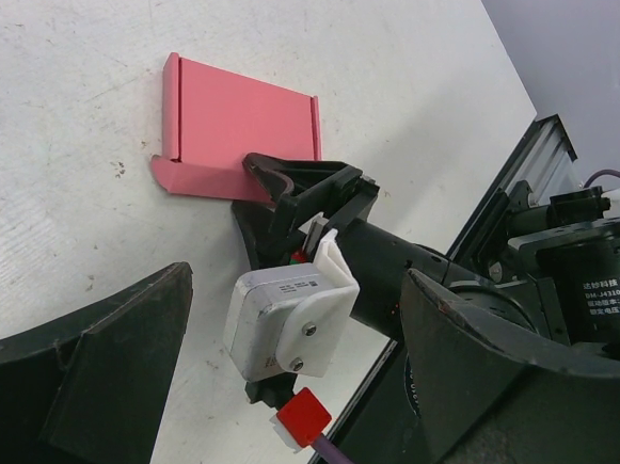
Could you tell me how far apart pixel [281, 254] and pixel [311, 420] really are in inches? Just the number.
3.9
Which is closest to the camera between pixel [281, 254] and pixel [205, 161]?
pixel [281, 254]
quick q: pixel [311, 420] under 3 inches from the cam?
nope
Pixel [320, 338] is how far from the camera in inches? Just the number.
6.6
What's the distance to pixel [102, 9] from the camera position in inches? Just the number.
11.7
